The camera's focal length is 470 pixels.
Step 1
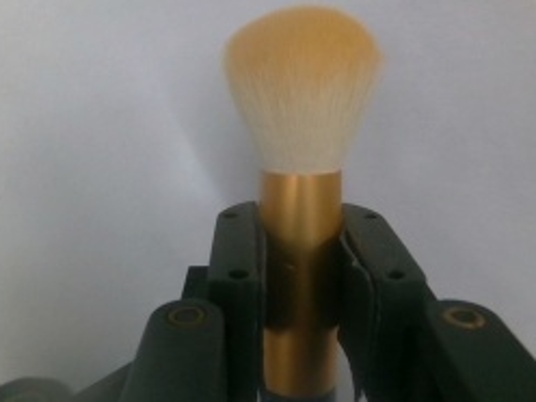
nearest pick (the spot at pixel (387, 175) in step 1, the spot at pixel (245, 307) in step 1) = The spot at pixel (245, 307) in step 1.
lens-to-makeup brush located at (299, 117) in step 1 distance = 0.067 metres.
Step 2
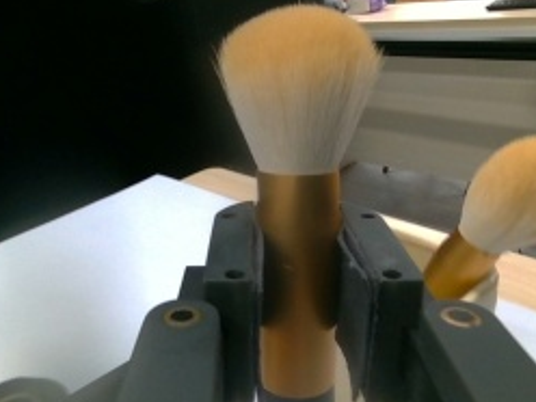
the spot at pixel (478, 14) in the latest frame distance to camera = 1.368 metres.
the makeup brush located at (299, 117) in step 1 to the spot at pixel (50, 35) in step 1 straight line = 0.099 metres.
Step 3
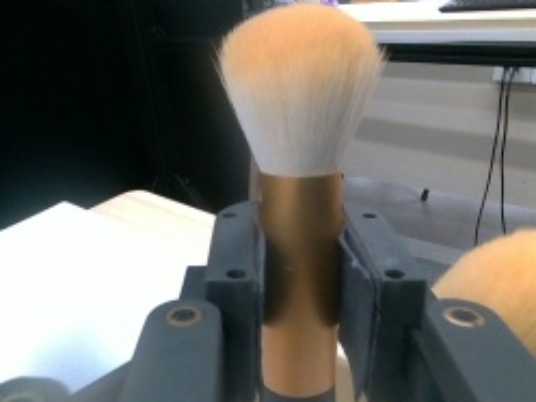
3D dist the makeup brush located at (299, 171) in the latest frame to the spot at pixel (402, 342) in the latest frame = 0.031 metres.
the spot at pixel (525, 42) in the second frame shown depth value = 0.926 metres.
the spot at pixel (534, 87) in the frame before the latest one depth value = 1.276 metres.
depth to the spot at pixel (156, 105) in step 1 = 0.133 metres.
